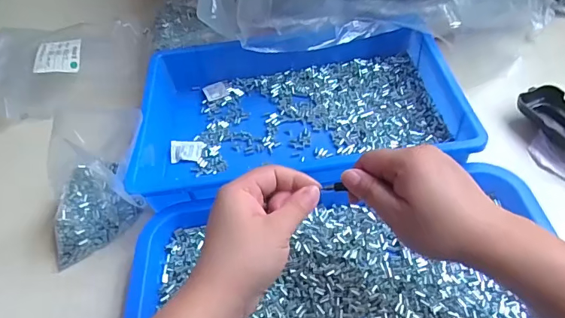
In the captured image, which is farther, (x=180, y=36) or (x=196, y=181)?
(x=180, y=36)

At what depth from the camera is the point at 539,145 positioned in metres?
0.492

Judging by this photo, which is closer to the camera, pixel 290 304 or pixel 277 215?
pixel 277 215

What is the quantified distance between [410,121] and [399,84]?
0.240ft

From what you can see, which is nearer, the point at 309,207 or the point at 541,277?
the point at 541,277

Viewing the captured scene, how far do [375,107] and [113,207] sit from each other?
33.1cm

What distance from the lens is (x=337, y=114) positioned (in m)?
0.554

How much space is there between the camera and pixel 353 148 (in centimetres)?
51.1

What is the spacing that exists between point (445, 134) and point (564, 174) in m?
0.130

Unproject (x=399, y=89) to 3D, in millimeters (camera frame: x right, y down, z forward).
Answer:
(154, -91, 567)

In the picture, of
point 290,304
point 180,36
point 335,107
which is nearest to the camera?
point 290,304

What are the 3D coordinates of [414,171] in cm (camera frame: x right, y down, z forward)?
(8.8, 0.8, 28.8)

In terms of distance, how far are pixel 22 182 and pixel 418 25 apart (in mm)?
533

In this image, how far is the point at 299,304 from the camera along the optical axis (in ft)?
1.277

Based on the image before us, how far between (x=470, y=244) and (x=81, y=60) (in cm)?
59.5

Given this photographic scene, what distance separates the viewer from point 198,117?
1.913 ft

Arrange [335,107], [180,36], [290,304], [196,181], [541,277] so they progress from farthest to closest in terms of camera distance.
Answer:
[180,36]
[335,107]
[196,181]
[290,304]
[541,277]

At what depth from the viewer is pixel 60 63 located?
0.646 metres

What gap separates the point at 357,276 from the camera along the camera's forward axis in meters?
0.397

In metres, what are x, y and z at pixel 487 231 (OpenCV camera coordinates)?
(0.129, 0.046, 0.271)

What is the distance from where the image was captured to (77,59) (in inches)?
25.74

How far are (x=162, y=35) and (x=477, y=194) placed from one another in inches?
19.88

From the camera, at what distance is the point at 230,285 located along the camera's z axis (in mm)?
278
